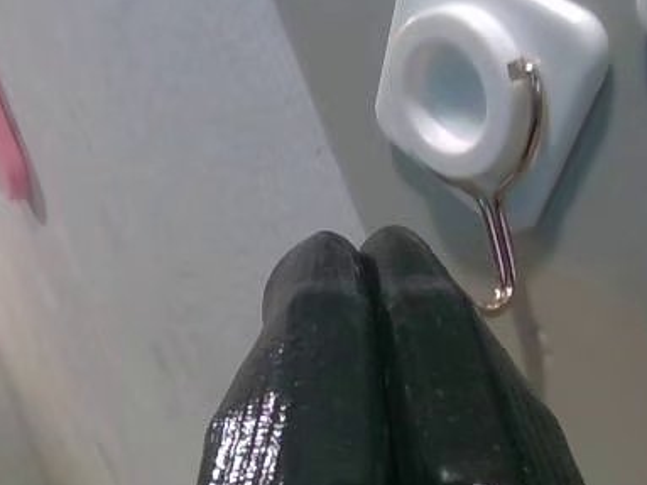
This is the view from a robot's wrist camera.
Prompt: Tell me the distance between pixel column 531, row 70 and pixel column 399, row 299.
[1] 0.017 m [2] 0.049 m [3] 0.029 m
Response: 2

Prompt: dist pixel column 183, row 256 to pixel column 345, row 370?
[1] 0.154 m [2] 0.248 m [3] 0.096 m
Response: 2

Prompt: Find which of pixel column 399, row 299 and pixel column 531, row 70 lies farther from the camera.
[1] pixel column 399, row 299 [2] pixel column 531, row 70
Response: 2

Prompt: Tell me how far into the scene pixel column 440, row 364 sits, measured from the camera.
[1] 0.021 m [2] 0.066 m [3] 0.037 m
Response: 2

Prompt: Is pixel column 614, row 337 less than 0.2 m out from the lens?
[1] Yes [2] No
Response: 1

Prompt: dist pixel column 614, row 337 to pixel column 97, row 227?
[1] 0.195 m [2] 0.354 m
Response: 2

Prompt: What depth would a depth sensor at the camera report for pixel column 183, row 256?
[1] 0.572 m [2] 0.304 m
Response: 2

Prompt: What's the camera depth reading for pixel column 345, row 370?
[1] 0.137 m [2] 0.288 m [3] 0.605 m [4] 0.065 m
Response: 4

